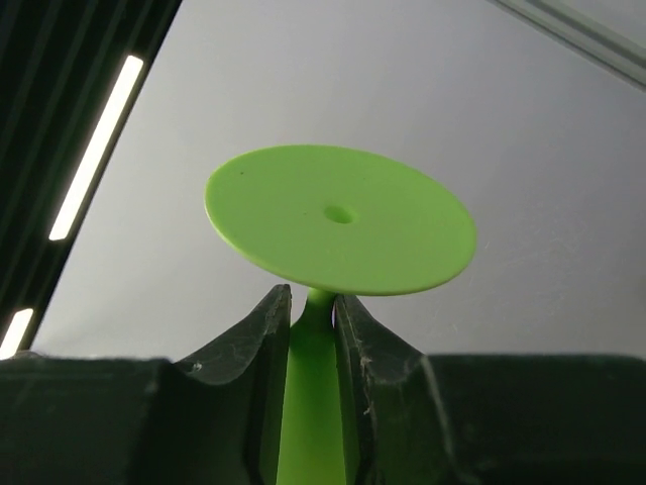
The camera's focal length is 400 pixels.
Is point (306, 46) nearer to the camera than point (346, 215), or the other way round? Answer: Point (346, 215)
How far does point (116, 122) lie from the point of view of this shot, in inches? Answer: Approximately 89.5 inches
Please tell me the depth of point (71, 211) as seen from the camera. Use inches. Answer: Approximately 96.7 inches
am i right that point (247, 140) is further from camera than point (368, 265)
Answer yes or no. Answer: Yes
